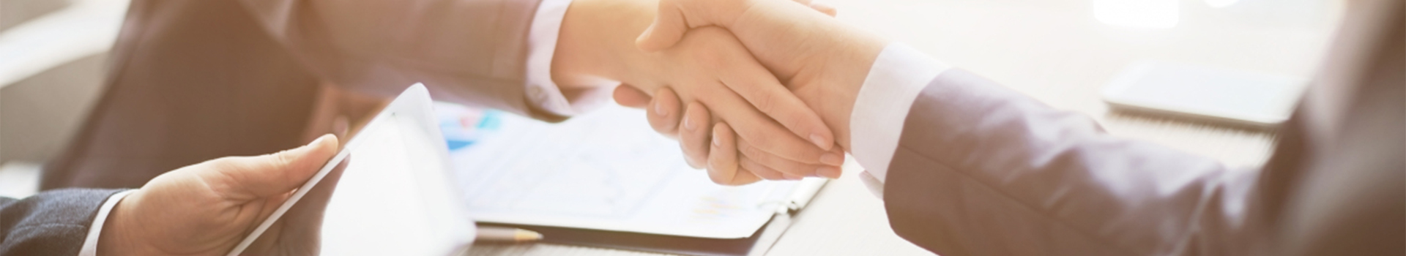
Query: What's the as-the-crow-flies distance from the white paper document near (599, 178) to the point at (992, 150)?
Result: 273 millimetres
Query: Pick the farther one: the point at (992, 150) or the point at (363, 36).
Result: the point at (363, 36)
Query: Need depth of the white paper document near (599, 178) from the camera.
Result: 678 millimetres
Query: I'd like the distance from the camera to the white dress shirt cuff near (887, 107).
Result: 556 millimetres
Query: Is the point at (1126, 108) nearer the camera than the point at (1033, 216) is? Write 1 for yes and 0 for no.
Result: 0
Query: How far is the point at (1033, 216) to the white dress shirt cuff near (887, 107)?
Result: 106 millimetres
